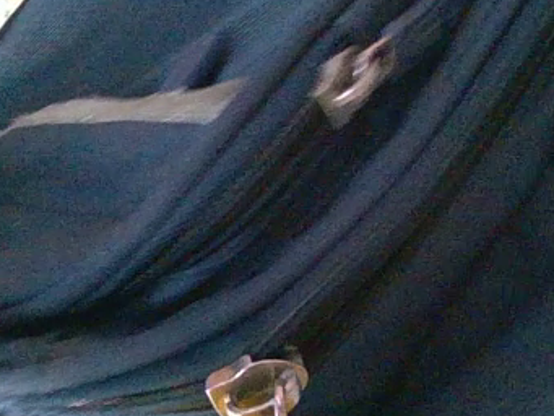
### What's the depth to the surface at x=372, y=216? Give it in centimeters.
The surface at x=372, y=216 sits about 11.4 centimeters away.

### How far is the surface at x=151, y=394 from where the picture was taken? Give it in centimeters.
Estimated at 9.9 centimeters.

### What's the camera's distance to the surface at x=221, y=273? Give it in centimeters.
11.5 centimeters.

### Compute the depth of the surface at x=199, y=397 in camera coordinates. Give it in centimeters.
The camera is 9.8 centimeters from the surface at x=199, y=397.

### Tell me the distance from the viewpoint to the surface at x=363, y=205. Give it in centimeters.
11.4 centimeters from the camera.

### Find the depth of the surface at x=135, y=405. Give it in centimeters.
The surface at x=135, y=405 sits about 10.1 centimeters away.

